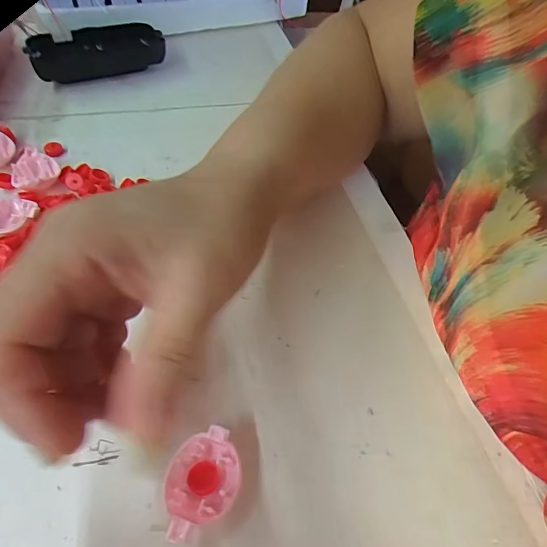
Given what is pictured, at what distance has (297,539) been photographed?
0.535 feet

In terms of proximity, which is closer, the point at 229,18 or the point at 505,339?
the point at 505,339

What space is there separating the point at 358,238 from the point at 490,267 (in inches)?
3.54

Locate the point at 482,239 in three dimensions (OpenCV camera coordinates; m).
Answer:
(0.099, -0.016, 0.196)

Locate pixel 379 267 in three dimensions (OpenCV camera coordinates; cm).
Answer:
(6.6, -0.4, 25.5)

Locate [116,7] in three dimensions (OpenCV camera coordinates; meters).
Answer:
(-0.147, -0.247, 0.384)

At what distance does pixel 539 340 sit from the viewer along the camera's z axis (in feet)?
0.57

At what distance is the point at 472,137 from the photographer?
229 millimetres

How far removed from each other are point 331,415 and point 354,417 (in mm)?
11

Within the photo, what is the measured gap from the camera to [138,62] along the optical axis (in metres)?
0.38

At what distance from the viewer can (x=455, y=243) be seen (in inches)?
8.19

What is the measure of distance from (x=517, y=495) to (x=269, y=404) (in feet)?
0.38

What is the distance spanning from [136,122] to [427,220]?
23.6 cm

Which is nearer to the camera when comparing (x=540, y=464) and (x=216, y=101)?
(x=540, y=464)

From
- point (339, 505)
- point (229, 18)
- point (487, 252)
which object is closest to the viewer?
point (339, 505)

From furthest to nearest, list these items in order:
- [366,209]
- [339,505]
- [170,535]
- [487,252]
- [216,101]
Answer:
[216,101], [366,209], [487,252], [339,505], [170,535]

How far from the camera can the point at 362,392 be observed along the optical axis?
0.20 metres

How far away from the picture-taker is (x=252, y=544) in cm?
16.1

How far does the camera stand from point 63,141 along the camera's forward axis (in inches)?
12.04

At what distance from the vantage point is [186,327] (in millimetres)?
127

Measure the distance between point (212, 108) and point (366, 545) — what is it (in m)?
0.32

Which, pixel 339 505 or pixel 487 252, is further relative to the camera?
pixel 487 252
